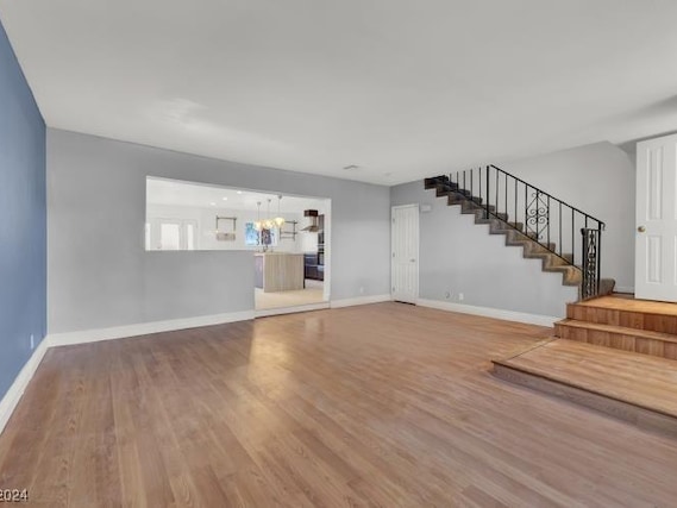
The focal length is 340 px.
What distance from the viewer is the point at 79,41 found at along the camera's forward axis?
2336 mm

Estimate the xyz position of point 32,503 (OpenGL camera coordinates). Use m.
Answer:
(-1.43, -1.17, -1.59)

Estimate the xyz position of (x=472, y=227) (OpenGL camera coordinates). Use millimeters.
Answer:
(2470, 479, -6133)

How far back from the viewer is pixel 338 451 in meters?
1.99

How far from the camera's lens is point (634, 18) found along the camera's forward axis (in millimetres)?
2063

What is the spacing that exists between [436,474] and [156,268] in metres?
4.40

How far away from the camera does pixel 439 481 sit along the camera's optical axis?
173cm

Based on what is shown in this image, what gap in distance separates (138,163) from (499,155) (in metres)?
5.21

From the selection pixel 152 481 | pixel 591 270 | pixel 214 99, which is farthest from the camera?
pixel 591 270

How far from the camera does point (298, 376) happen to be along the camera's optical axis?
315cm

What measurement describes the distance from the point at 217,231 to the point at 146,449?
1081 cm

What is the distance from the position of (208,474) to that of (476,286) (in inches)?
210

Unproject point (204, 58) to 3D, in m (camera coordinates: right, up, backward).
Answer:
(-1.02, 1.48, -2.55)

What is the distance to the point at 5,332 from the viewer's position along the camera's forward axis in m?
2.35

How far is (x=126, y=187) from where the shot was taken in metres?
4.54

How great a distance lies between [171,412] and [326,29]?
2873 mm

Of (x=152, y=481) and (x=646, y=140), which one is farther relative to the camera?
(x=646, y=140)

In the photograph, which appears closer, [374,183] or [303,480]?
[303,480]

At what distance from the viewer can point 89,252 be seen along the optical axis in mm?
4261

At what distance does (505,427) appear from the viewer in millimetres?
2260

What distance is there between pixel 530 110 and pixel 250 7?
288cm

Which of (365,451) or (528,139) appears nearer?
(365,451)

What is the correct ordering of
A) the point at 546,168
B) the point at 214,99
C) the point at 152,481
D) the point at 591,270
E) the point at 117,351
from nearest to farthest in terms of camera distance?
the point at 152,481, the point at 214,99, the point at 117,351, the point at 591,270, the point at 546,168
